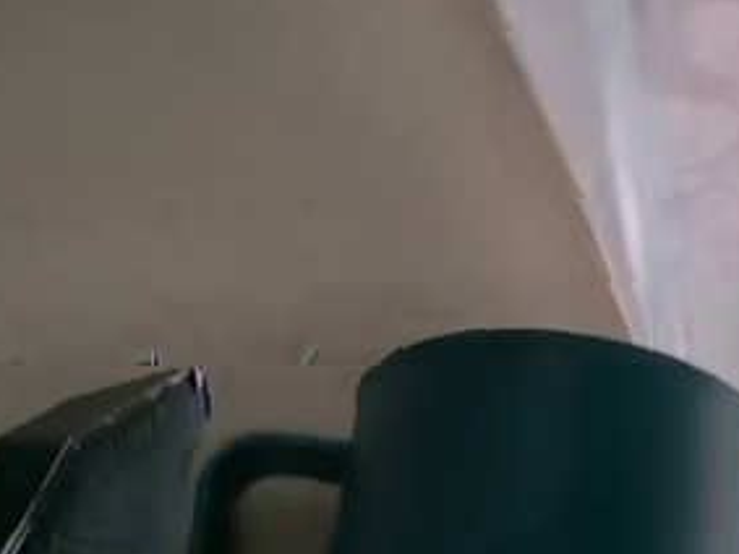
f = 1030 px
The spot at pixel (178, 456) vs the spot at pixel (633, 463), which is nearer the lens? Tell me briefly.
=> The spot at pixel (178, 456), by the look of it.
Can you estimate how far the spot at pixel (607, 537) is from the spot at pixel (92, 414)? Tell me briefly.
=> 83 mm or so.
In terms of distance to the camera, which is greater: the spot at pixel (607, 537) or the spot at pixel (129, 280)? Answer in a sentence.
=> That would be the spot at pixel (129, 280).
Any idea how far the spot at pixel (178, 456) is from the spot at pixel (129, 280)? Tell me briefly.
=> About 103 mm.
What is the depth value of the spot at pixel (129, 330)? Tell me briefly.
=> About 190 mm from the camera.
